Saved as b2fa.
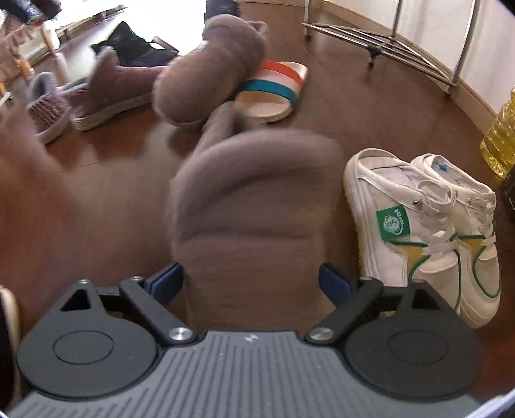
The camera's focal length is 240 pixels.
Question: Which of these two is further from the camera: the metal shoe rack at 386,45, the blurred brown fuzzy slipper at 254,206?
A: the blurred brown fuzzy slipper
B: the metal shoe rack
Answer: B: the metal shoe rack

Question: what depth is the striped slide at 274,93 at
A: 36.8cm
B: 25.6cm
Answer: A: 36.8cm

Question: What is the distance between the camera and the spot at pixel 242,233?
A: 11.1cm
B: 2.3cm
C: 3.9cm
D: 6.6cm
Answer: A: 11.1cm

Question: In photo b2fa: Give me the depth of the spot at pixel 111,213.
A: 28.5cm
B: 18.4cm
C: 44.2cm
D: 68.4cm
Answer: A: 28.5cm

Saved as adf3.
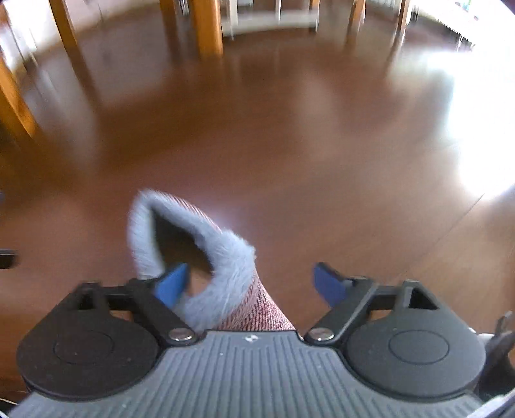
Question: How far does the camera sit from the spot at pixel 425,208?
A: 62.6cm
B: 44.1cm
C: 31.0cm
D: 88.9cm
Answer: C: 31.0cm

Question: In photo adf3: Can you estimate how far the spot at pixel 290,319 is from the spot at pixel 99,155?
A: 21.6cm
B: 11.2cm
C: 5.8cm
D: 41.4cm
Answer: D: 41.4cm

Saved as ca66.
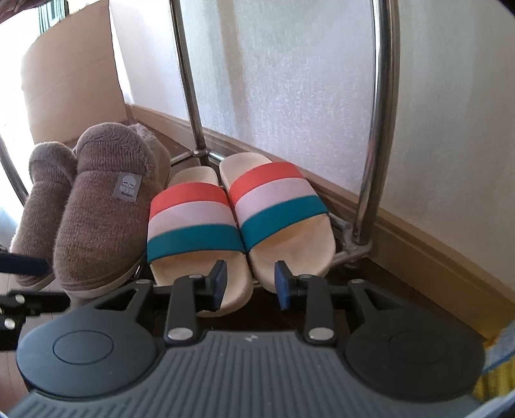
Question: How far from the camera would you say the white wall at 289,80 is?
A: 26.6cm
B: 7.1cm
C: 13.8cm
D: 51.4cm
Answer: A: 26.6cm

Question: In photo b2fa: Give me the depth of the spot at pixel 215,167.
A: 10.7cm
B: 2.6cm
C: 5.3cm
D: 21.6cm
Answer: A: 10.7cm

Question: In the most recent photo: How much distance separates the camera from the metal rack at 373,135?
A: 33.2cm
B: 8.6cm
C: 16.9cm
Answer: C: 16.9cm

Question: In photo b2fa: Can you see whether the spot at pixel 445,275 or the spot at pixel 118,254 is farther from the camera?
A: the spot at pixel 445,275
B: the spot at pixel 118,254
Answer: B: the spot at pixel 118,254

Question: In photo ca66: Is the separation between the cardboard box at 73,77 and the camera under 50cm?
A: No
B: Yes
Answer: A: No

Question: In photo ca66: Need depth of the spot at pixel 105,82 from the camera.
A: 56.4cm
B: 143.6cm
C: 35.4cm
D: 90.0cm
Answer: D: 90.0cm

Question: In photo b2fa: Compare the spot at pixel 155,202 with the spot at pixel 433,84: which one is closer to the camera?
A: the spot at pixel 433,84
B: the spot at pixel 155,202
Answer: B: the spot at pixel 155,202

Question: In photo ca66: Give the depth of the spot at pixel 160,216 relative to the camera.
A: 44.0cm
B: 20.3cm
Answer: B: 20.3cm

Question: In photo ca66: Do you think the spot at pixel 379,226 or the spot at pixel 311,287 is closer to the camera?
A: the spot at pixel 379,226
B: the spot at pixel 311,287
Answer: B: the spot at pixel 311,287

